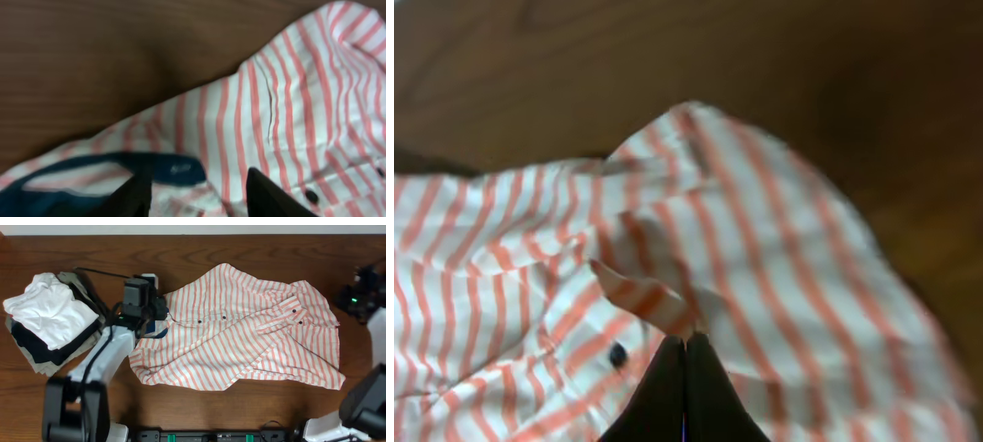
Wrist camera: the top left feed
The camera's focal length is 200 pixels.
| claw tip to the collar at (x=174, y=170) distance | 3.2 in |
